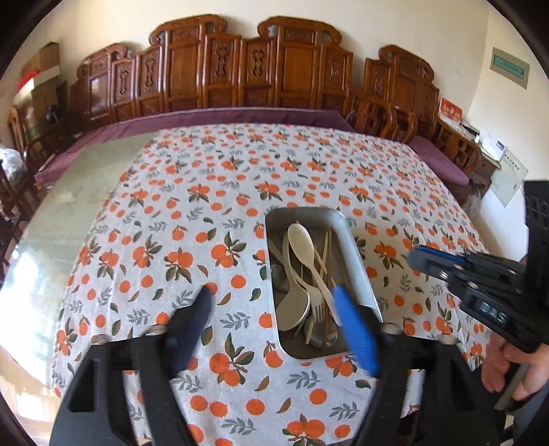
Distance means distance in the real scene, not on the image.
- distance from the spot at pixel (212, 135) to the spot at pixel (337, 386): 66.6cm.
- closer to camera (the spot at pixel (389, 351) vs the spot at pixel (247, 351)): The spot at pixel (389, 351).
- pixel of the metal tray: (357, 254)
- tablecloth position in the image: (206, 206)
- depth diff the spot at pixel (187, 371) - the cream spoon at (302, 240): -10.2cm.
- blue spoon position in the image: Not in this picture.
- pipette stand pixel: Not in view.
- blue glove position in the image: Not in the image.
